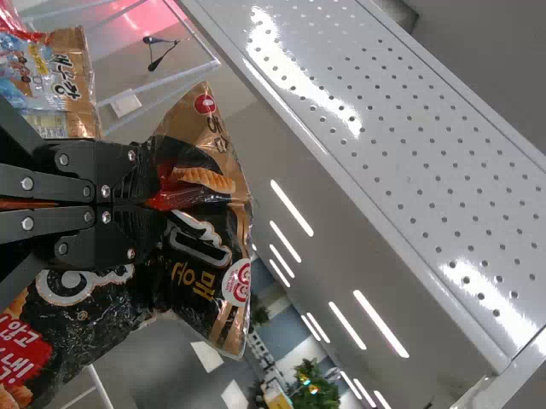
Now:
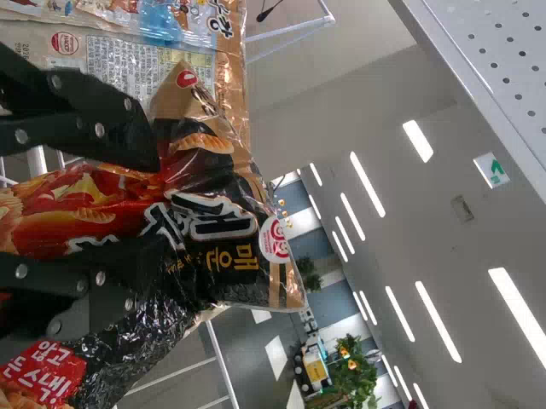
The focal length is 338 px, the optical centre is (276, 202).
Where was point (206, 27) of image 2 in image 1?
[52, 93]
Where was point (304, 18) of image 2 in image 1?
[195, 64]
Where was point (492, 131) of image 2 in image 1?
[307, 147]
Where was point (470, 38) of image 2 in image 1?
[283, 78]
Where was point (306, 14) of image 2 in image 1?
[197, 61]
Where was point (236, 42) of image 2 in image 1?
[85, 101]
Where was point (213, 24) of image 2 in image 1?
[58, 89]
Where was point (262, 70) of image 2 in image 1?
[162, 116]
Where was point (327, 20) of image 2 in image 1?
[213, 64]
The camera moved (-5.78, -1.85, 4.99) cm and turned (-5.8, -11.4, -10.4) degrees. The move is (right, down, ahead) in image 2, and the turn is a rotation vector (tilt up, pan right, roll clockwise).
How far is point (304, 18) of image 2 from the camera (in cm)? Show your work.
Same point in image 1: (195, 64)
Lens distortion: small
Corrected for the turn = (195, 64) rotated by (5.8, 11.4, 10.4) degrees = (291, 19)
Disparity in x = 291 - 304 = -13 px
Pixels from centre = 291 - 276 = 15 px
Depth = (focal length * move right - pixels from centre * move ahead) / disparity = (338 * (-5.78) - 15 * 4.99) / (-13) = (-1953.64 - 74.85) / (-13) = -2028.49 / (-13) = 156.0 cm
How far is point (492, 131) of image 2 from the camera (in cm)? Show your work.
Same point in image 1: (307, 147)
Lens distortion: small
Corrected for the turn = (307, 147) rotated by (5.8, 11.4, 10.4) degrees = (392, 121)
Disparity in x = 392 - 492 = -100 px
Pixels from centre = 392 - 276 = 116 px
Depth = (focal length * move right - pixels from centre * move ahead) / disparity = (338 * (-5.78) - 116 * 4.99) / (-100) = (-1953.64 - 578.84) / (-100) = -2532.48 / (-100) = 25.3 cm
